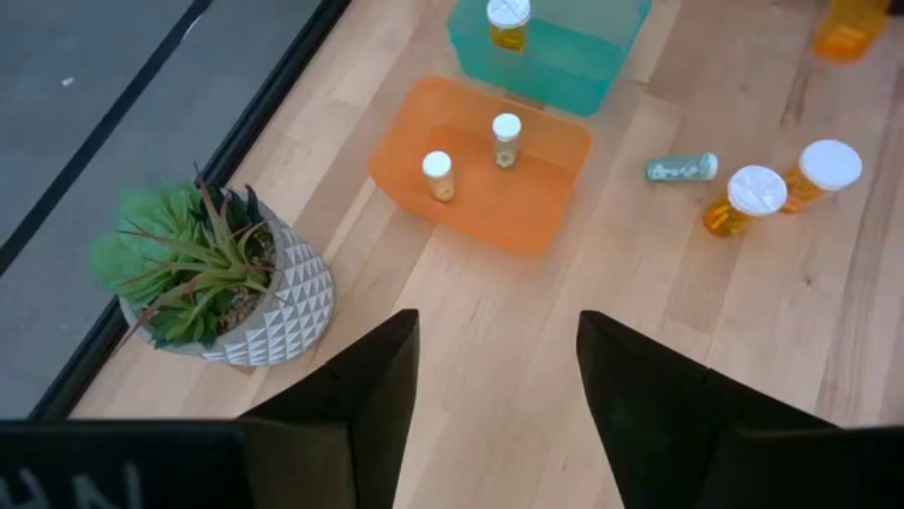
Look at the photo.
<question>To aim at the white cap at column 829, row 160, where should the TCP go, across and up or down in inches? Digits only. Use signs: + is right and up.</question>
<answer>[+12.4, +0.1]</answer>
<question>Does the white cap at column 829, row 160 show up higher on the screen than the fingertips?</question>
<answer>yes</answer>
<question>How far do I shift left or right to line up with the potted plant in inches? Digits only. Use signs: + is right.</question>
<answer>-6.8</answer>
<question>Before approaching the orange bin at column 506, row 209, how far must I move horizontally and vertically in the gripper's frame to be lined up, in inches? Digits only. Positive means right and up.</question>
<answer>[+1.6, -2.3]</answer>
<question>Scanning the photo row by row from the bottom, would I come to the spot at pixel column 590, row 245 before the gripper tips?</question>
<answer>no</answer>
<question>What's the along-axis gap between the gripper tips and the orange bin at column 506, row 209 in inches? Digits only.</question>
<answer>14.5</answer>
